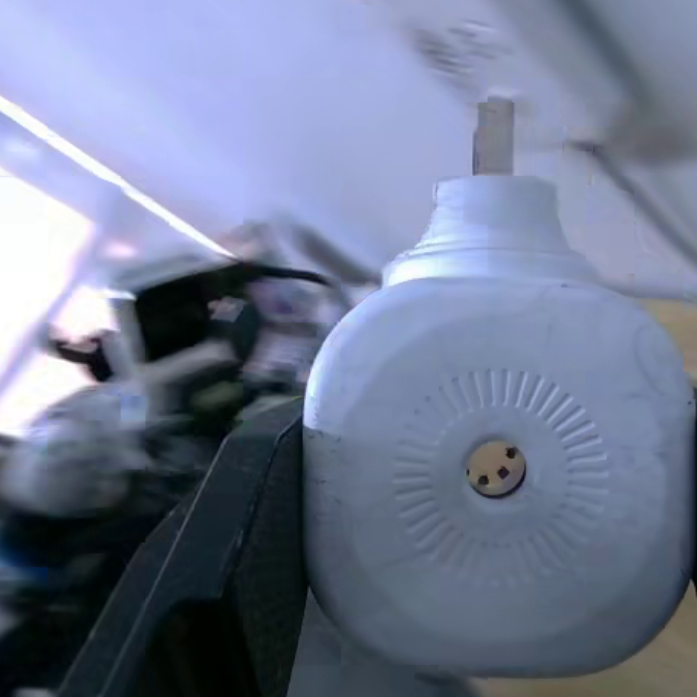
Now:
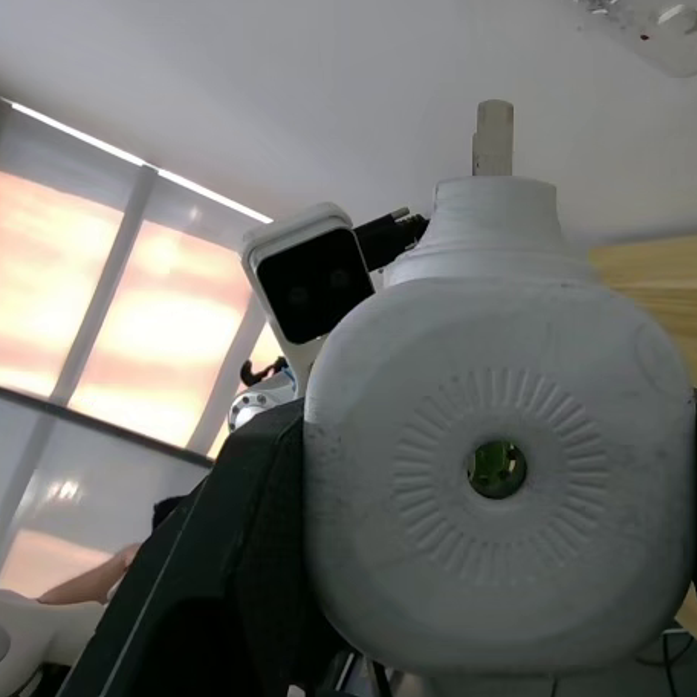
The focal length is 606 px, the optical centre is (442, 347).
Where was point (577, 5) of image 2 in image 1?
[428, 63]
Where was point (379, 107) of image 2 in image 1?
[236, 101]
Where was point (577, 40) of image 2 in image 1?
[429, 92]
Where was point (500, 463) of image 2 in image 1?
moved
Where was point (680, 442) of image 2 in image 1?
on the gripper
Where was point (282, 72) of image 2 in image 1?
[135, 36]
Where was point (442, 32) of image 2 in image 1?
[307, 48]
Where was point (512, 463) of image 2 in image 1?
moved
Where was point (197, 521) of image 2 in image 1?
on the gripper
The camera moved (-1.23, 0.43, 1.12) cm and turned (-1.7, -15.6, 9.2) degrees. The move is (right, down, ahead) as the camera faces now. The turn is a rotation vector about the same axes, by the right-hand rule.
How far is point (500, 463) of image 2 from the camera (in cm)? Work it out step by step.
Same point in image 1: it moved, so can't triangulate
Depth ≈ 8.6 cm
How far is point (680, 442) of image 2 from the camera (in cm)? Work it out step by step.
Same point in image 1: it moves with the camera, so can't triangulate
Depth ≈ 8.4 cm
